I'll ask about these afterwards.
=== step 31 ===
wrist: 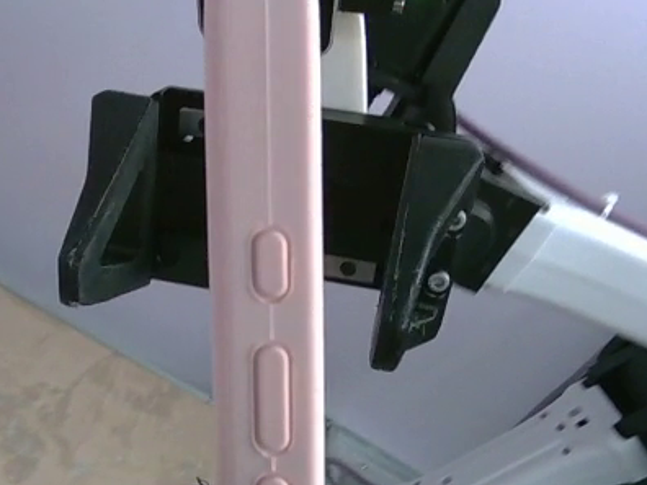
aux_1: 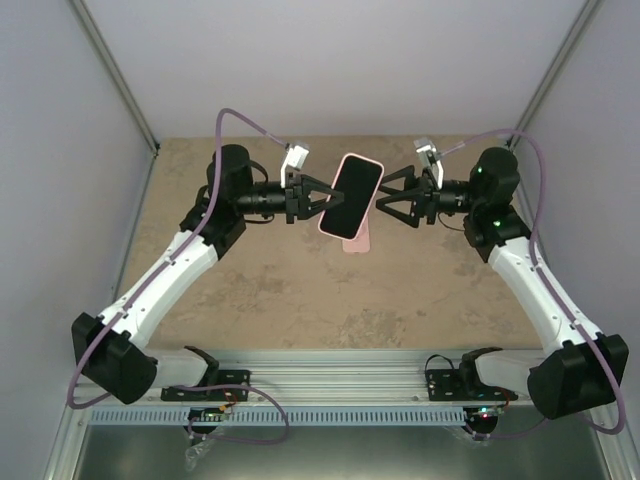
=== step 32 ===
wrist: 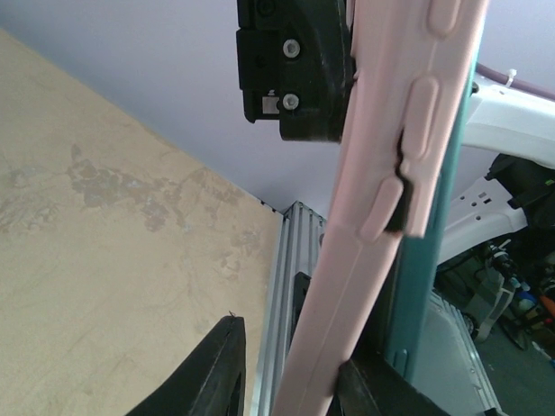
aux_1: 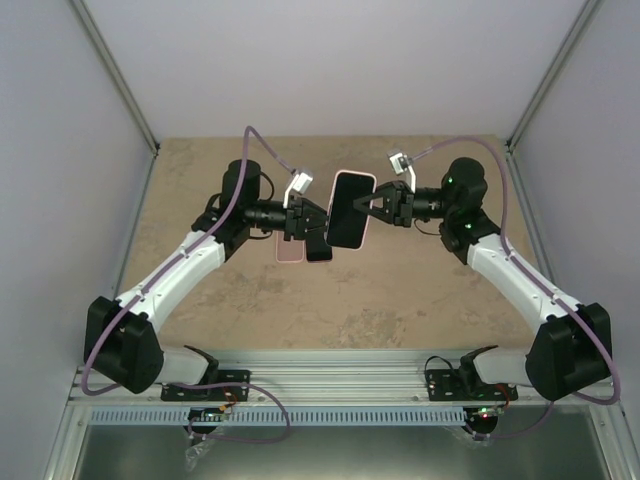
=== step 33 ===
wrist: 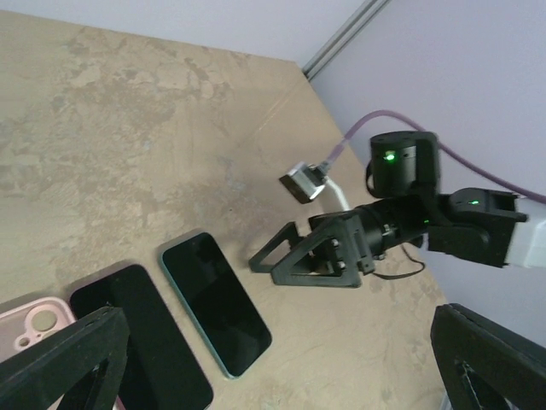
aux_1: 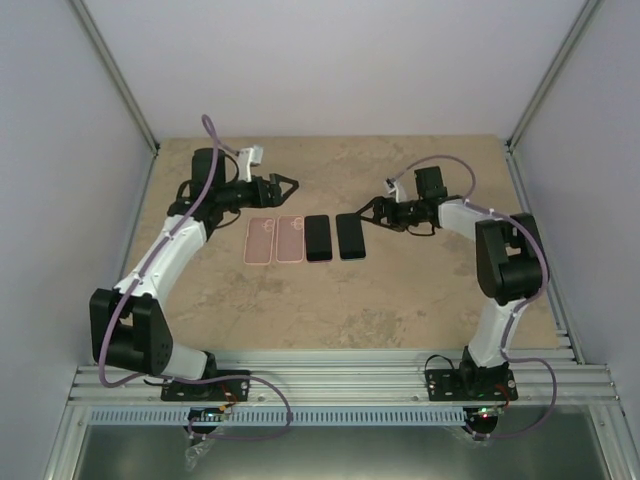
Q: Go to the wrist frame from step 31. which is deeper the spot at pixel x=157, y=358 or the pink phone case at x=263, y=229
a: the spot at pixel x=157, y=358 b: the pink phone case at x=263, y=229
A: a
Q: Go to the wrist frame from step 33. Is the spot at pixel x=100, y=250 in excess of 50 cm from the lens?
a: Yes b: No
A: b
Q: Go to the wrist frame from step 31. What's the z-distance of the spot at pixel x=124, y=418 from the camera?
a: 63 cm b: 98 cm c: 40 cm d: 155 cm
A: a
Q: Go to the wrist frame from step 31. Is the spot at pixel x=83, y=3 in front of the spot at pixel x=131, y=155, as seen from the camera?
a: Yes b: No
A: b
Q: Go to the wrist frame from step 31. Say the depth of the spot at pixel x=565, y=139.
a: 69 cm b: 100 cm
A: a
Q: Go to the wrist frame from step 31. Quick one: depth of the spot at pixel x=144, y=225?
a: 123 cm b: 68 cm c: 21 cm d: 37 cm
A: c
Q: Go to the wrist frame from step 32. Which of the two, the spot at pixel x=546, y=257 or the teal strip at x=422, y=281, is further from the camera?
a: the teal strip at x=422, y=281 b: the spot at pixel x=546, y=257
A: b
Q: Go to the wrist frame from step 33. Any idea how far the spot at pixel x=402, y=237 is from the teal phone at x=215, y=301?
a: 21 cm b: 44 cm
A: a
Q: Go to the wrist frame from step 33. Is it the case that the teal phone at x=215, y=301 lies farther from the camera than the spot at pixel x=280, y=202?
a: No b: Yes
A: a
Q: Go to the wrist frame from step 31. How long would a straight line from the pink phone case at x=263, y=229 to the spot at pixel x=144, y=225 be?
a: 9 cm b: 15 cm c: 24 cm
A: b
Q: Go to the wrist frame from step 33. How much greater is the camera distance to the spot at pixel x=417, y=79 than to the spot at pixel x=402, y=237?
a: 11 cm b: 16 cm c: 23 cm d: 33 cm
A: d
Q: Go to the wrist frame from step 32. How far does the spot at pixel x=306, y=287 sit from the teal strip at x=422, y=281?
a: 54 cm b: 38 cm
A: a
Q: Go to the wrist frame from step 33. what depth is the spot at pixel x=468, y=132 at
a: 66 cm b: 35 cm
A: a
